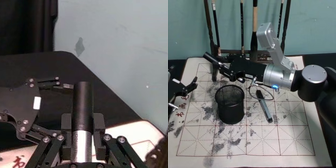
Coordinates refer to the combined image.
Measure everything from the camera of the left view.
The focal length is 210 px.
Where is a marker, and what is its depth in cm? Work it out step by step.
Position in the image: (82, 104)
Edge pixels: (71, 121), (92, 122)
Span in pixels = √((92 - 71)² + (122 - 121)²) = 21 px
Real span ≈ 1.6 cm
Depth = focal length · real span / span in pixels = 210 · 1.6 / 21 = 16.0 cm
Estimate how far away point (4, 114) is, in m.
0.281
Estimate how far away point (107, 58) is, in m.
0.610
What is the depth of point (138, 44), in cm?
49.0
